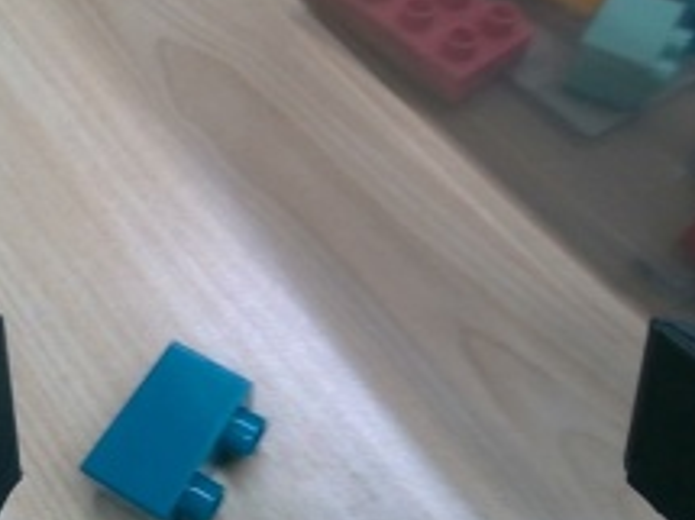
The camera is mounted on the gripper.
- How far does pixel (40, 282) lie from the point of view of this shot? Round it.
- 16 centimetres
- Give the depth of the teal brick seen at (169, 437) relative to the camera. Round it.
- 13 centimetres
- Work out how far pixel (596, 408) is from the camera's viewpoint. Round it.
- 16 centimetres
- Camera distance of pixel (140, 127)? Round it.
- 19 centimetres
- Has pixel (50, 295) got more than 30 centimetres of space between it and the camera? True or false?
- False
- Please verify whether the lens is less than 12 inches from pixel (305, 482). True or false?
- True
